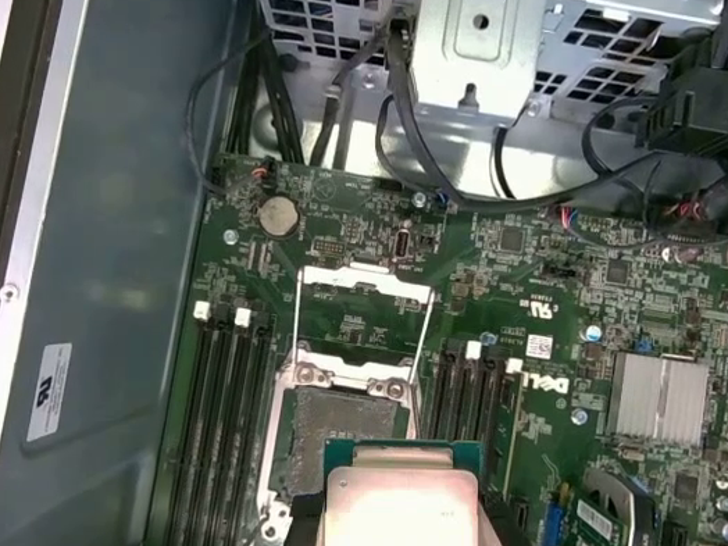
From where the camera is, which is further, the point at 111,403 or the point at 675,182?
the point at 675,182

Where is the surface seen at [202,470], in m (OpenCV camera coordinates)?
(-0.082, 0.100, 0.275)

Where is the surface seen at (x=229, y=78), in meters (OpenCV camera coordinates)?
(-0.073, -0.105, 0.303)

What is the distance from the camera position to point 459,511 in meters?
0.147

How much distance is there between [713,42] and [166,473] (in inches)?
12.44

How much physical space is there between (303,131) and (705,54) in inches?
7.65

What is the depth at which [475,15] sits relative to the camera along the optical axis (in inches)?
8.60

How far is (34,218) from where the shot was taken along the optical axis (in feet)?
0.458

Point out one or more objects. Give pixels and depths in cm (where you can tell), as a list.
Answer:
- cpu (400, 527): 14.7 cm
- socket (338, 436)

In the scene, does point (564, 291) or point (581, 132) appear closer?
point (564, 291)

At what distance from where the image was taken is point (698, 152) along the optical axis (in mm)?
242

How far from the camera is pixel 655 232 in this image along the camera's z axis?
0.284 m

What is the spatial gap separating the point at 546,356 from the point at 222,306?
16.7 cm

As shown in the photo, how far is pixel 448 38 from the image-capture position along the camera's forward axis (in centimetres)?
21.6

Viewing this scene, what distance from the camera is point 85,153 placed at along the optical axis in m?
0.164

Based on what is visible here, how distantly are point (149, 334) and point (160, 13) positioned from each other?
13.3 centimetres

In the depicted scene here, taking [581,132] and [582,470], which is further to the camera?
[581,132]

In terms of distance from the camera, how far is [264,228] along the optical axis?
0.286 metres
